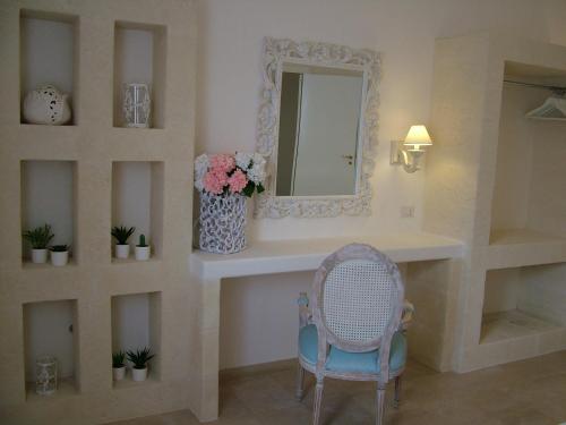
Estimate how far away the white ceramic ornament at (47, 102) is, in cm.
271.7
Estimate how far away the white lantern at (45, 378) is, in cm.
290.8
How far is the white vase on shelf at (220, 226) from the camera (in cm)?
308.4
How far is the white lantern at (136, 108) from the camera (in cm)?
294.9
